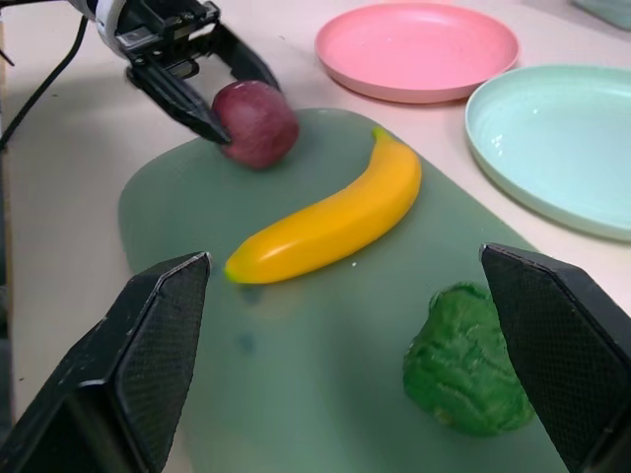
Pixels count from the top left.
> Determine whether the maroon fruit is narrower than 4 inches.
1. No 2. Yes
2
> Work out how far the maroon fruit seen at <257, 117> is from the yellow banana seen at <325, 232>.
1. 3.6 inches 2. 1.9 inches 3. 6.8 inches
1
